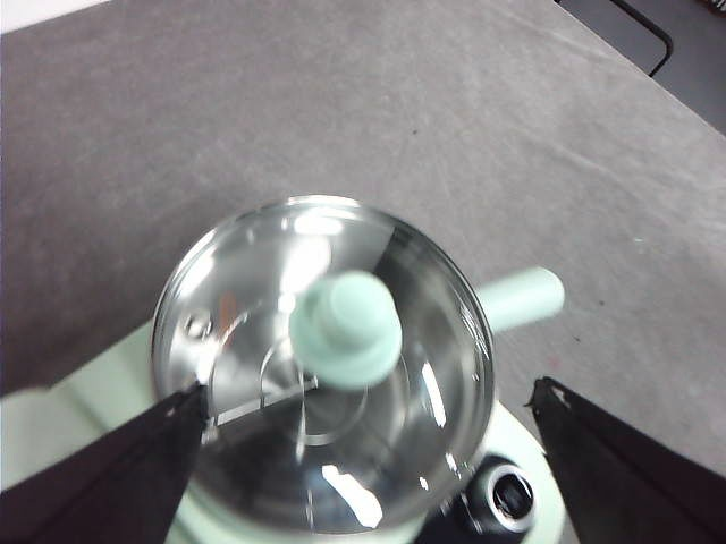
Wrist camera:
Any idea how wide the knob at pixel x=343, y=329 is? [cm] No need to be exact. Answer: 5 centimeters
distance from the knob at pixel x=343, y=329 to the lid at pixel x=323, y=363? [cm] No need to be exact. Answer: 2 centimeters
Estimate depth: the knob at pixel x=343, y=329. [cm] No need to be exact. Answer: 20 centimeters
